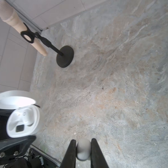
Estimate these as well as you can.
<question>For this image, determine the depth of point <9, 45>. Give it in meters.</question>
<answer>Approx. 0.607 meters</answer>
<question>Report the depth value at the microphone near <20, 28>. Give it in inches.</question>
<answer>Approx. 13.5 inches</answer>
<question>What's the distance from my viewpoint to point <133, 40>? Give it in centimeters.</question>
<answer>Approx. 36.3 centimeters</answer>
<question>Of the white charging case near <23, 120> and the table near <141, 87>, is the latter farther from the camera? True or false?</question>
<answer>True</answer>
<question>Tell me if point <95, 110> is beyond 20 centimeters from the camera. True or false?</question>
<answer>True</answer>
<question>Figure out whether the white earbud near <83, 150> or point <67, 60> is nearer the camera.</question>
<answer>The white earbud near <83, 150></answer>
